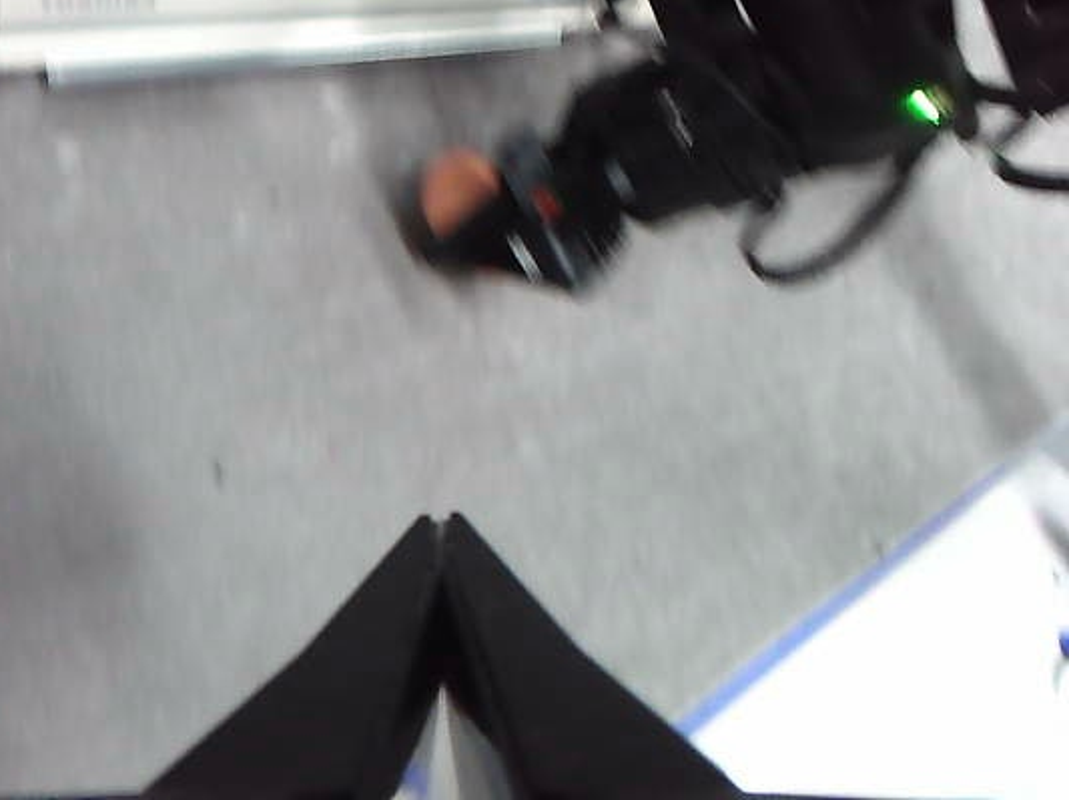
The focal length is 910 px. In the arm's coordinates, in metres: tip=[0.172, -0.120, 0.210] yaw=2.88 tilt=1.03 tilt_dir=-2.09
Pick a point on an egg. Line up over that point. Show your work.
Egg: pixel (462, 193)
Going straight down, the gripper lands at: (184, 778)
Offset right in the image: about 0.069 m
Offset up in the image: about 0.216 m
Image right, in the arm's axes = (cos(yaw), sin(yaw)) = (cos(2.88), sin(2.88)) = (-0.966, 0.259)
Image up, in the arm's axes = (-sin(yaw), cos(yaw)) = (-0.259, -0.966)
Move = offset right * image right + offset up * image up = 0.069 * (-0.966, 0.259) + 0.216 * (-0.259, -0.966) = (-0.123, -0.191) m
Goal = tip + move = (0.172, -0.120) + (-0.123, -0.191) = (0.049, -0.311) m
Distance to move = sqrt((-0.123)^2 + (-0.191)^2) = 0.227 m
Lined up before the move (within 0.02 m)? 0.227 >= 0.02, so no
